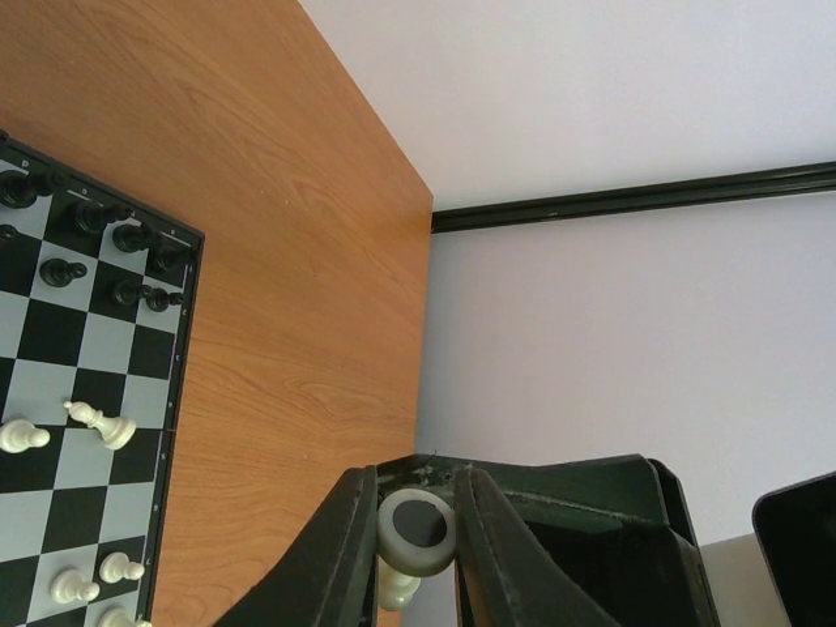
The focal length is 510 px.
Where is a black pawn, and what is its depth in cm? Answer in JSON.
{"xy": [59, 273], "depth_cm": 26.5}
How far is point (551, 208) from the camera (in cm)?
84.1
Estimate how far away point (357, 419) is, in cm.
59.9
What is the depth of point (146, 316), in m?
0.324
